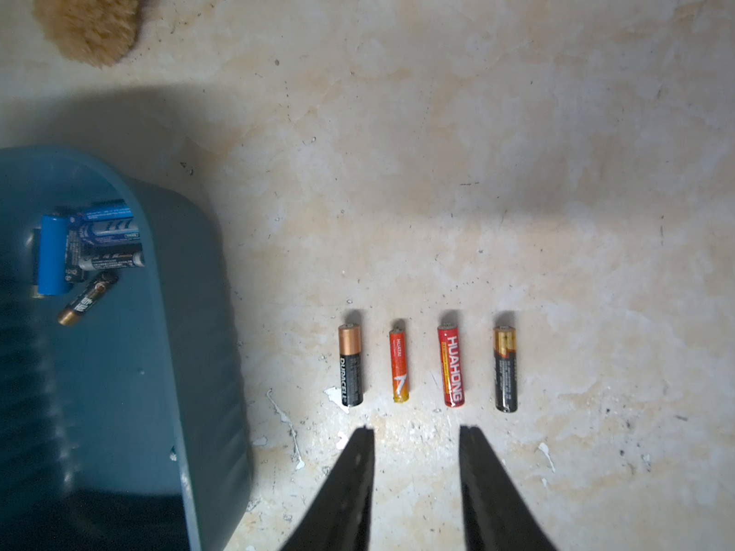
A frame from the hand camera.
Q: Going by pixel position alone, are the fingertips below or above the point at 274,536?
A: above
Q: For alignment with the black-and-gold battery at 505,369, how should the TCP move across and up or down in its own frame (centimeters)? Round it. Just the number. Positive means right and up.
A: 6, -5
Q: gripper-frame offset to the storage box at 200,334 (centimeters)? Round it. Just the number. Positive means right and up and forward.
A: -12, -2, 8
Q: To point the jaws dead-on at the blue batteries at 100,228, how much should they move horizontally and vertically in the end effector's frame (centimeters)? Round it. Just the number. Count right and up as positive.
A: -20, 2
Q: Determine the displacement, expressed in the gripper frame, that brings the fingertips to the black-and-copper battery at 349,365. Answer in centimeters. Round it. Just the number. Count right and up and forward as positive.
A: -4, -5, 9
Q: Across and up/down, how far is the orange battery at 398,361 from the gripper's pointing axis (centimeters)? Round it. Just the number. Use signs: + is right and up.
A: -1, -5
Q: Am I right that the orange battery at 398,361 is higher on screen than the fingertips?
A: yes
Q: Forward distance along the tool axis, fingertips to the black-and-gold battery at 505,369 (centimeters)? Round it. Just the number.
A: 8
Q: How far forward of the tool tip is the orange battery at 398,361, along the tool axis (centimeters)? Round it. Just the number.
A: 9
